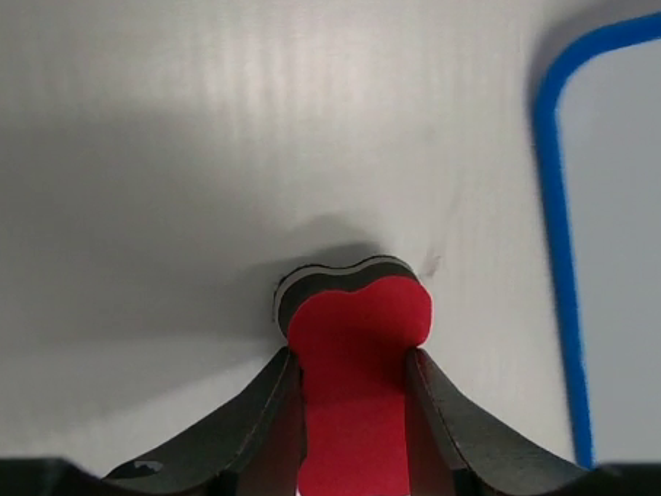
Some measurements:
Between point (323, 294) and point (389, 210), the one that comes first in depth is point (323, 294).
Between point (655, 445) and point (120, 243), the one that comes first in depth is point (120, 243).
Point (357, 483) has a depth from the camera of 6.3 inches.
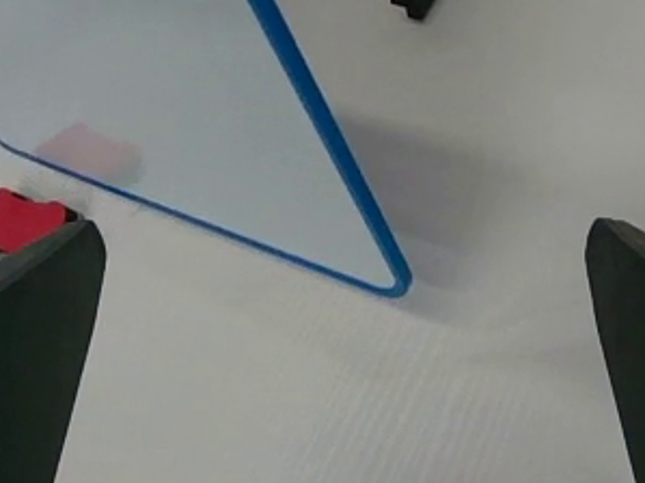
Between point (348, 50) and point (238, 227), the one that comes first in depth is point (238, 227).
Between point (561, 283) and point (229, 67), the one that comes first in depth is point (229, 67).
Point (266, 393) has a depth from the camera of 15.7 inches.
